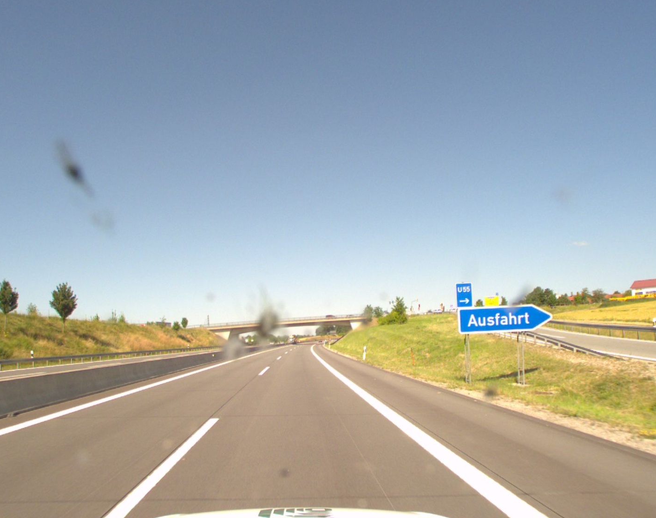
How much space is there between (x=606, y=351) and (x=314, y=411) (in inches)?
630

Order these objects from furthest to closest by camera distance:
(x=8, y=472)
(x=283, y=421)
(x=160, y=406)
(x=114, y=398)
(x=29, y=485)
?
1. (x=114, y=398)
2. (x=160, y=406)
3. (x=283, y=421)
4. (x=8, y=472)
5. (x=29, y=485)

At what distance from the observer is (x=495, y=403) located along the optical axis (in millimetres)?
10561

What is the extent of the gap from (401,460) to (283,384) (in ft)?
33.1

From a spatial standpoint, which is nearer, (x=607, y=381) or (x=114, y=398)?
(x=114, y=398)

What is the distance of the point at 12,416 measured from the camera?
854 centimetres

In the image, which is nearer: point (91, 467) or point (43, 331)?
point (91, 467)

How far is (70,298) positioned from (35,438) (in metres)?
53.1

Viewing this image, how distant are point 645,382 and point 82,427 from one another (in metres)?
14.1

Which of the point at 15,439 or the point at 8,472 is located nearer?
the point at 8,472

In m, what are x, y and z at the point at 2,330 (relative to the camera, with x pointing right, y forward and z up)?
(-31.63, 40.52, -6.68)

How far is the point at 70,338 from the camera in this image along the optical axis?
166 feet

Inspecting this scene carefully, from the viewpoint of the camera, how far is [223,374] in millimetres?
19843

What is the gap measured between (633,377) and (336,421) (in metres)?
10.3

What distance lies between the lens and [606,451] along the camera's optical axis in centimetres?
585

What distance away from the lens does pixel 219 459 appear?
17.5 feet

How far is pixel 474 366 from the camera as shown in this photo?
963 inches

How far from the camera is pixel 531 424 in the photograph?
304 inches

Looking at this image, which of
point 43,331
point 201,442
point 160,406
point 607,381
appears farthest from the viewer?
point 43,331

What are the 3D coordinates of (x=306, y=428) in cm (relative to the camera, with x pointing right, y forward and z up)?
(-38, 742, -288)

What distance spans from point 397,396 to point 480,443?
5.35 metres

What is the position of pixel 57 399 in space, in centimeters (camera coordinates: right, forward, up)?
(-708, 1077, -359)

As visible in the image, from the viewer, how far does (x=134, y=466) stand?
16.4 ft
